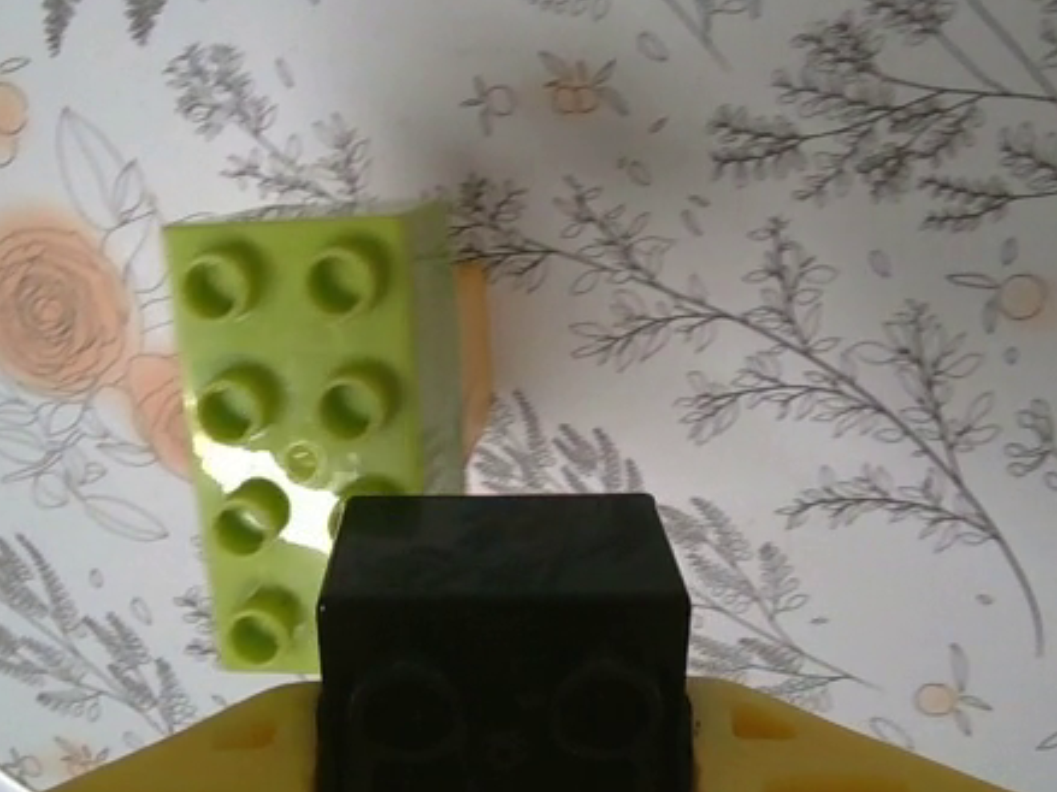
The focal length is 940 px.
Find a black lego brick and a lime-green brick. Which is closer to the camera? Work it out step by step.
Black lego brick: pixel (502, 627), depth ≈ 8.0 cm
Lime-green brick: pixel (302, 376), depth ≈ 12.1 cm
Comparison: 8.0 < 12.1
Answer: black lego brick
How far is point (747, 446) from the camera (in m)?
0.196
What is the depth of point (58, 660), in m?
0.230
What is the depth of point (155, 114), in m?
0.193
